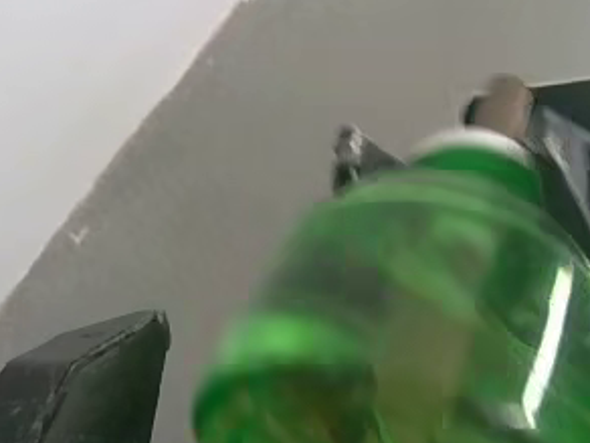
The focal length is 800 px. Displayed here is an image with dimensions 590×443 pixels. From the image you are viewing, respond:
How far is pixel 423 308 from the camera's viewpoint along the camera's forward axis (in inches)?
3.75

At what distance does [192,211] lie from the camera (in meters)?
0.67

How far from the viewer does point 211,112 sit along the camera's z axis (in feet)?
2.19

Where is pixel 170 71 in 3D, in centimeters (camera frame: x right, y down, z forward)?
(-9.6, -11.6, 64.4)

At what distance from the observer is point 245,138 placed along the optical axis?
679 millimetres

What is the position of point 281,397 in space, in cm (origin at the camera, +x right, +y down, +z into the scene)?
(-0.2, 2.0, 9.2)

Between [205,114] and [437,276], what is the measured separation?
22.91 inches

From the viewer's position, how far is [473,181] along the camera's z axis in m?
0.11

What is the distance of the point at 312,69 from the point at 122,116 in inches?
6.53

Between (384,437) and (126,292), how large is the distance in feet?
1.99

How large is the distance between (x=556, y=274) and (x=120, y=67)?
1.569ft

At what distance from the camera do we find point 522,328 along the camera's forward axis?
97mm

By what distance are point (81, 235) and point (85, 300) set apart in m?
0.05

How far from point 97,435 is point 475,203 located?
2.19 inches

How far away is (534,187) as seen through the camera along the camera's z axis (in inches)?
4.80

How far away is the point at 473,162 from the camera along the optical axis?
0.12m

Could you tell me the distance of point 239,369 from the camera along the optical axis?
0.09 meters

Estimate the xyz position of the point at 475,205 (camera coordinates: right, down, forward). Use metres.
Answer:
(0.024, -0.002, 0.106)
